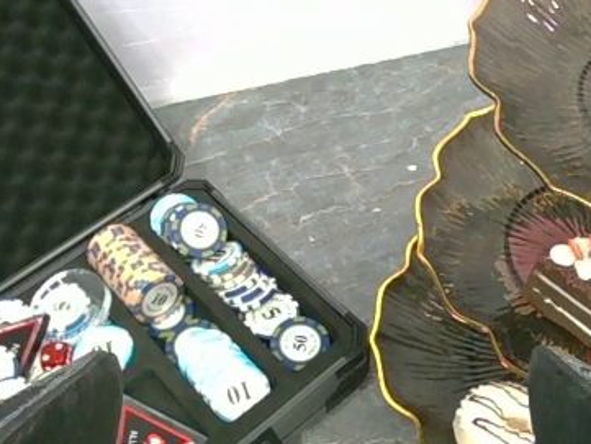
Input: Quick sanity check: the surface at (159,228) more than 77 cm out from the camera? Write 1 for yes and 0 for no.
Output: 0
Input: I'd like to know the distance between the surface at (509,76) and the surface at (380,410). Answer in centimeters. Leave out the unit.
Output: 26.2
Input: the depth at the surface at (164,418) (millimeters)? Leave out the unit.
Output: 432
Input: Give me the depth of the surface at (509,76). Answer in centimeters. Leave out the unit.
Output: 28.2
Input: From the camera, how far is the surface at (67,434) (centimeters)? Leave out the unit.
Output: 11.7
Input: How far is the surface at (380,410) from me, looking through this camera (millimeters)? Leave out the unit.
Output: 466
